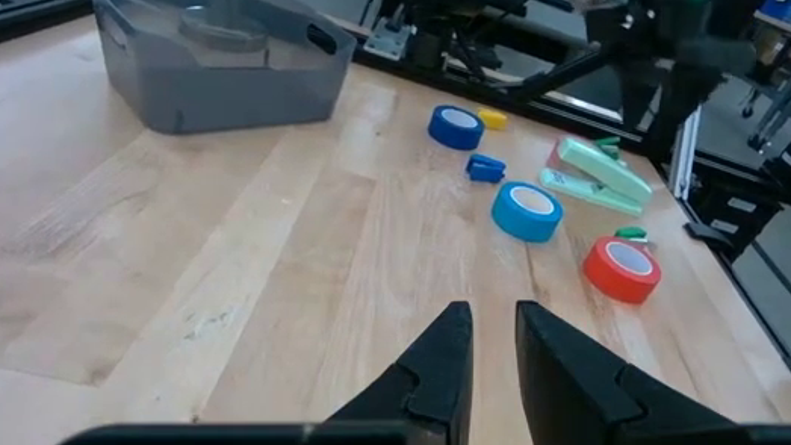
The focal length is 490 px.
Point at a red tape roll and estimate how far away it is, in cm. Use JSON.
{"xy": [620, 270], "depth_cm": 40.3}
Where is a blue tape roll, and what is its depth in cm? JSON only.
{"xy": [527, 211], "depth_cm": 43.0}
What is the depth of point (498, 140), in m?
0.602
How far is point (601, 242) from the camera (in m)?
0.430
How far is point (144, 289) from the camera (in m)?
0.274
